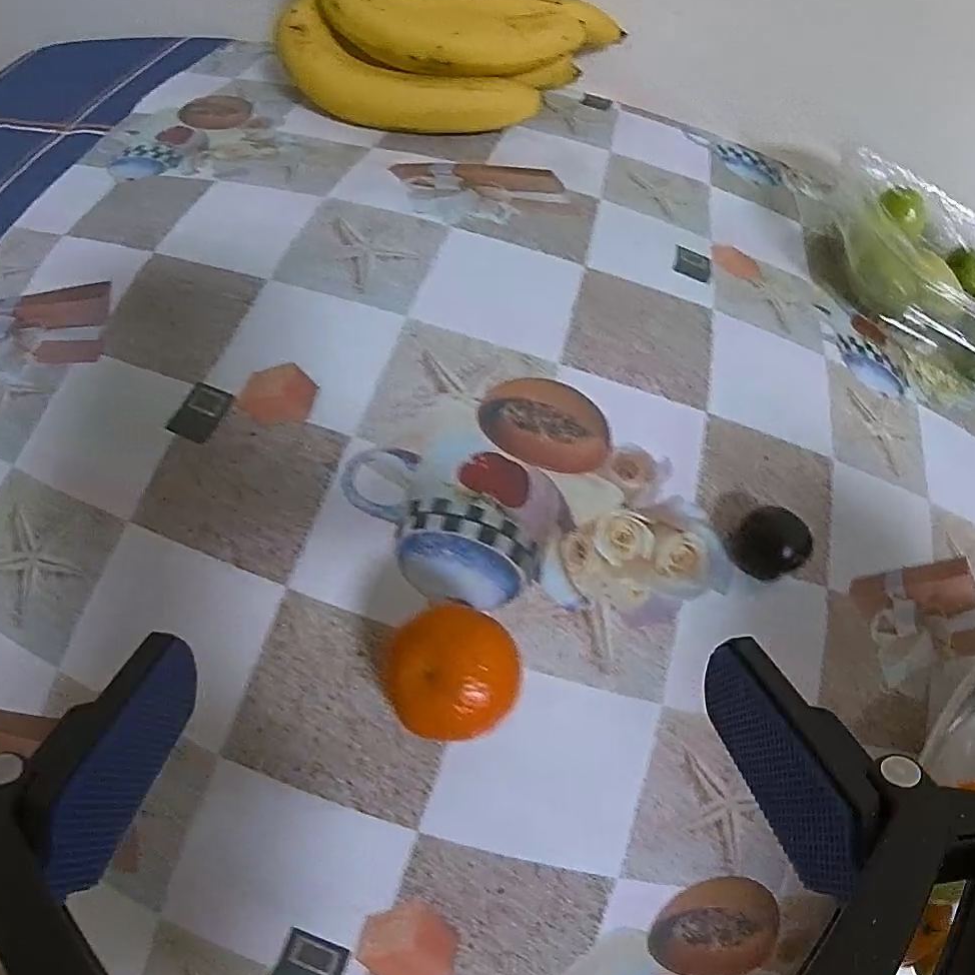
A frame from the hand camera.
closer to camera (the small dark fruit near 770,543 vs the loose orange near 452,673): the loose orange
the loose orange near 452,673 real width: 4.0 centimetres
